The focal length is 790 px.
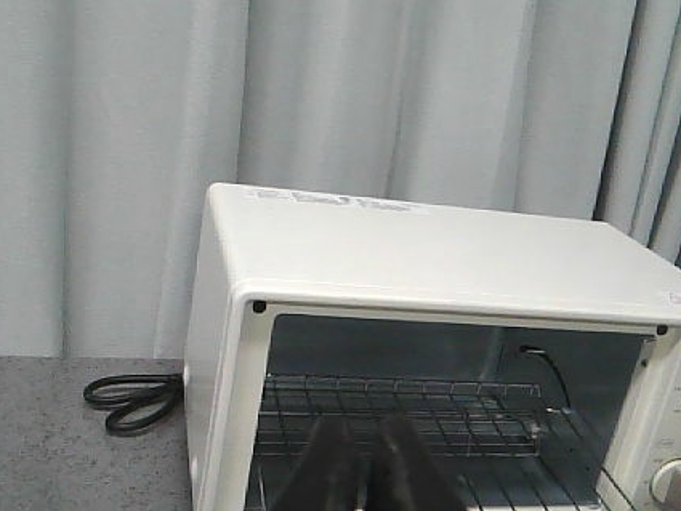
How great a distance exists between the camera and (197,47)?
653 millimetres

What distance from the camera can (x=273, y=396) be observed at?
25.63 inches

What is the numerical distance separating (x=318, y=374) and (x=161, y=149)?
237mm

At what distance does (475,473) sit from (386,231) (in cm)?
19.9

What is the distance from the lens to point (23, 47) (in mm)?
625

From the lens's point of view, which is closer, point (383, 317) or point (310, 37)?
point (383, 317)

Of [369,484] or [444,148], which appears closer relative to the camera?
[369,484]

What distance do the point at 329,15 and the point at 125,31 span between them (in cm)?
17.0

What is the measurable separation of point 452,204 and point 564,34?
199mm

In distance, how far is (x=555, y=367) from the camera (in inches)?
25.75

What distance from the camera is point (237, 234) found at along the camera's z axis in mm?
508

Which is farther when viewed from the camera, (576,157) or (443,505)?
(576,157)

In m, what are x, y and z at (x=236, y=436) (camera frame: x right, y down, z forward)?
(-0.061, 0.106, 0.468)

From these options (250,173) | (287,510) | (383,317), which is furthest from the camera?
(250,173)

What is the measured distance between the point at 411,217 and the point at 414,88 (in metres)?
0.185

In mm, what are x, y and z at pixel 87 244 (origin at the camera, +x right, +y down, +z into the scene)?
(-223, -10, 707)

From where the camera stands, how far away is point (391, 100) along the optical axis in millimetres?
750

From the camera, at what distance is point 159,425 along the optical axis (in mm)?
649

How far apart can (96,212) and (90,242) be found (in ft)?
0.095

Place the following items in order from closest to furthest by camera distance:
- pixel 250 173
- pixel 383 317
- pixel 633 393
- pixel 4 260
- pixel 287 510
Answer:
pixel 287 510 → pixel 383 317 → pixel 633 393 → pixel 4 260 → pixel 250 173

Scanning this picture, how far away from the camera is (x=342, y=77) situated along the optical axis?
0.702 metres

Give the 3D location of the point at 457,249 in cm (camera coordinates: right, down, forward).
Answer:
(8.3, -0.5, 55.7)

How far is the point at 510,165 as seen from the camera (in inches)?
30.84
